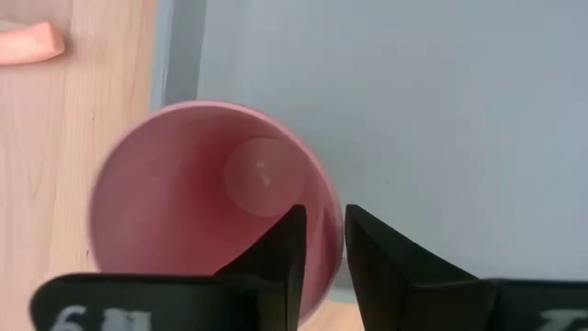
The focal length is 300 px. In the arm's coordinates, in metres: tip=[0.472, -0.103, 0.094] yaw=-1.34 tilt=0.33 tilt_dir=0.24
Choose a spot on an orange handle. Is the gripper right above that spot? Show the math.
Orange handle: at (31, 44)
Spot straight below the gripper: (324, 220)
Error right in the picture ≈ -0.174 m
Error up in the picture ≈ 0.095 m
Picture right, in the arm's axes = (cos(yaw), sin(yaw)) = (cos(-1.34), sin(-1.34)) = (0.229, -0.973)
Picture up, in the arm's axes = (-sin(yaw), cos(yaw)) = (0.973, 0.229)
Move = error right × picture right + error up × picture up = -0.174 × (0.229, -0.973) + 0.095 × (0.973, 0.229) = (0.053, 0.191) m
Goal = tip + move = (0.472, -0.103) + (0.053, 0.191) = (0.525, 0.088) m
Length of the move = √(0.053² + 0.191²) = 0.198 m
Lined up (within 0.02 m)? 0.198 ≥ 0.02, so no
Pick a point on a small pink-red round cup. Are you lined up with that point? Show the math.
Small pink-red round cup: at (211, 169)
Spot straight below the gripper: (324, 220)
Error right in the picture ≈ -0.053 m
Error up in the picture ≈ 0.019 m
Picture right, in the arm's axes = (cos(yaw), sin(yaw)) = (cos(-1.34), sin(-1.34)) = (0.229, -0.973)
Picture up, in the arm's axes = (-sin(yaw), cos(yaw)) = (0.973, 0.229)
Move = error right × picture right + error up × picture up = -0.053 × (0.229, -0.973) + 0.019 × (0.973, 0.229) = (0.006, 0.056) m
Goal = tip + move = (0.472, -0.103) + (0.006, 0.056) = (0.478, -0.047) m
Length of the move = √(0.006² + 0.056²) = 0.056 m
Lined up (within 0.02 m)? 0.056 ≥ 0.02, so no
